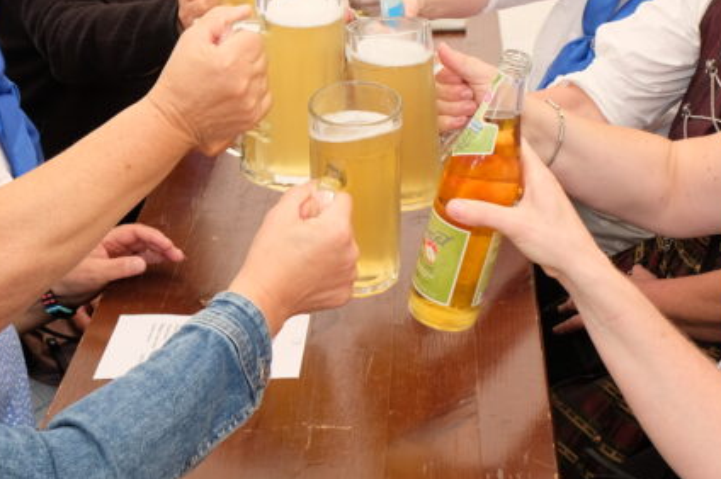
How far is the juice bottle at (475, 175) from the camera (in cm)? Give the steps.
Edge pixels: (512, 54), (436, 330)
True span: about 26.5 cm
Span in pixels = sqrt((512 - 436)^2 + (330 - 54)^2) = 286 px
Focal length: about 1530 px
Depth = focal length * true span / span in pixels = 1530 * 26.5 / 286 = 141.8 cm
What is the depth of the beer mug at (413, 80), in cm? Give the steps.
Edge pixels: (392, 18), (404, 211)
True span: about 18.3 cm
Span in pixels = sqrt((404 - 392)^2 + (211 - 18)^2) = 193 px
Depth = focal length * true span / span in pixels = 1530 * 18.3 / 193 = 145.1 cm
